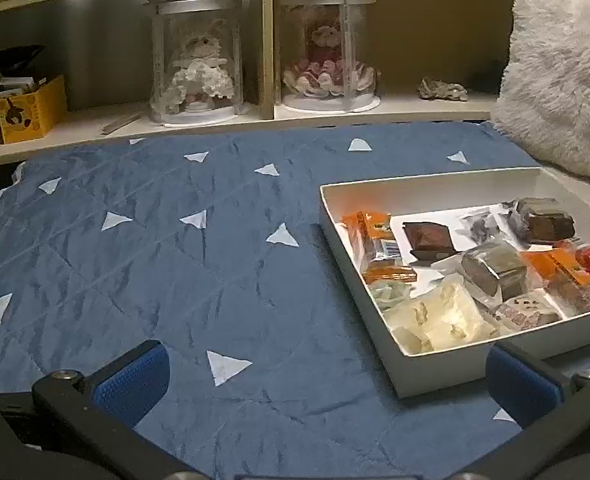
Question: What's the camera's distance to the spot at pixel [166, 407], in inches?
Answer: 13.4 in

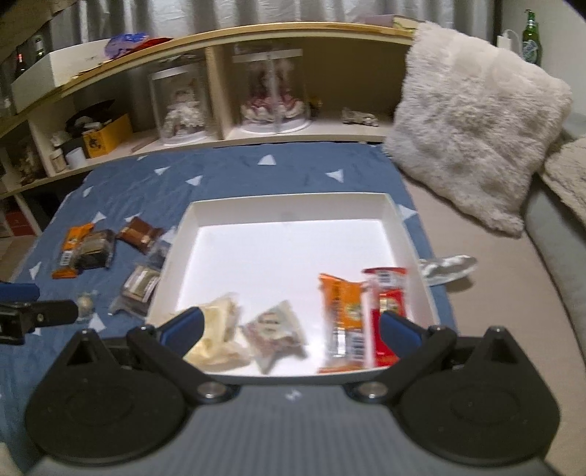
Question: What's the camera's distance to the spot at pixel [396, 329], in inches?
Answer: 4.2 in

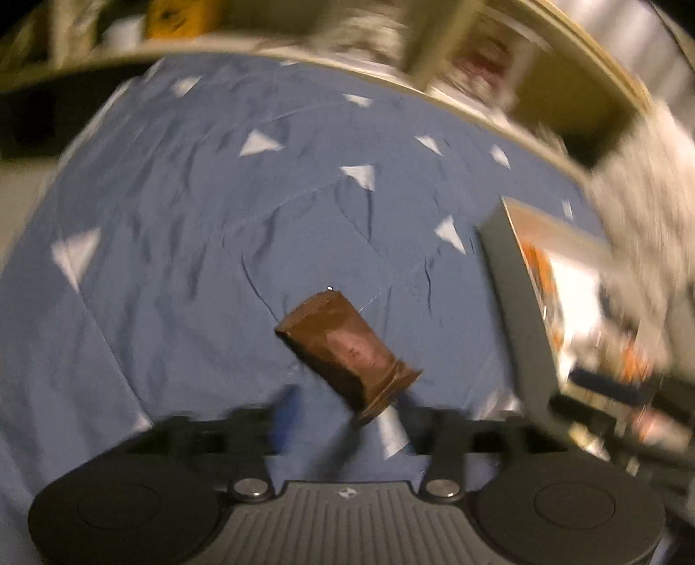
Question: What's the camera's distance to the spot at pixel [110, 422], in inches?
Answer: 5.2 in

